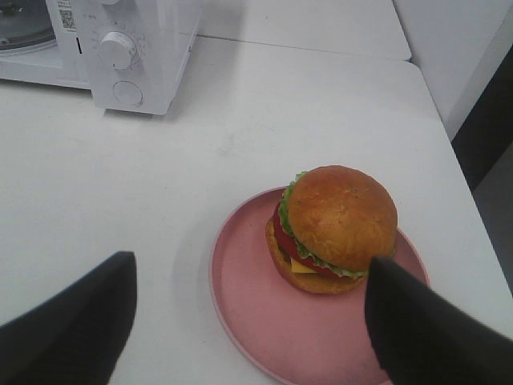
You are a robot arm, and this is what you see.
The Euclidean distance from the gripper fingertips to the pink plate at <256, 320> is 0.235 meters.
